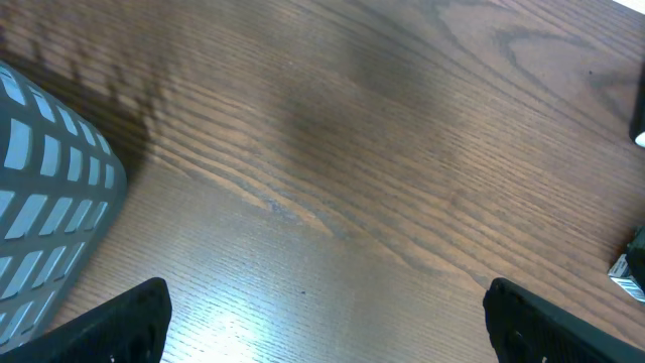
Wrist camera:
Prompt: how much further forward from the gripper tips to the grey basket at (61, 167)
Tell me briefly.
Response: The grey basket is 9.3cm ahead.

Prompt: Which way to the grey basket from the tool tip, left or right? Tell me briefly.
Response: Should be left.

